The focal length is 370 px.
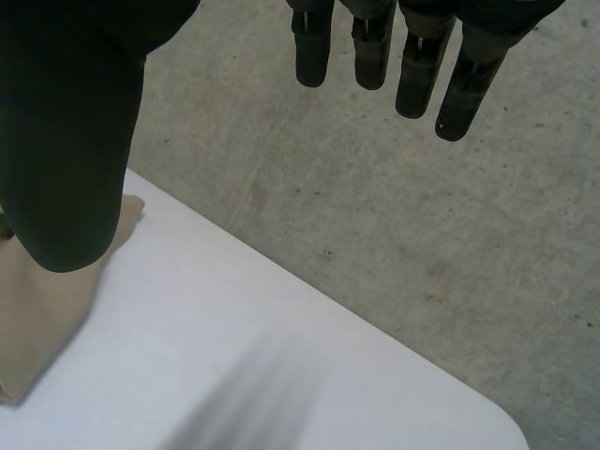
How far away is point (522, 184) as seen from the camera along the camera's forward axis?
0.600 metres

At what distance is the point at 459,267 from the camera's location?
65.1cm

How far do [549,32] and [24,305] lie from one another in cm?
79.9

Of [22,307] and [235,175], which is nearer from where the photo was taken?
[22,307]

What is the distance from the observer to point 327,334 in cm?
61.8

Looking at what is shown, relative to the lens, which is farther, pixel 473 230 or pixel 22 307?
pixel 473 230

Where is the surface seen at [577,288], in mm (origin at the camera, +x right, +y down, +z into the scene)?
(460, 109, 598)

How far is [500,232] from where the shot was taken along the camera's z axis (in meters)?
0.621

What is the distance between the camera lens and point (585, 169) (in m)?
0.569

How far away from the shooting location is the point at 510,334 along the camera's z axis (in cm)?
64.2

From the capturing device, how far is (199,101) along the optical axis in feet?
2.466

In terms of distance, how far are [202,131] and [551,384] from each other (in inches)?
31.44

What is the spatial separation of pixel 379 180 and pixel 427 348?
0.327 meters

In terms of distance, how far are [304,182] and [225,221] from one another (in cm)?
19.2

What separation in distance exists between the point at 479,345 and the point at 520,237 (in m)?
0.207

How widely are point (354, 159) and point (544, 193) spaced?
0.313 meters

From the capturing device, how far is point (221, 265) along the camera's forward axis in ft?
2.147

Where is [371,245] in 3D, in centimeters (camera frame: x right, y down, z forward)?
(14.0, 4.3, 69.2)

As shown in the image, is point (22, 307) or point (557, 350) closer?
point (22, 307)

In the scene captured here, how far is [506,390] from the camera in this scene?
65.7 centimetres

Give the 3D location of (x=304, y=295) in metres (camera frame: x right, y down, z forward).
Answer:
(0.014, 0.138, 0.690)
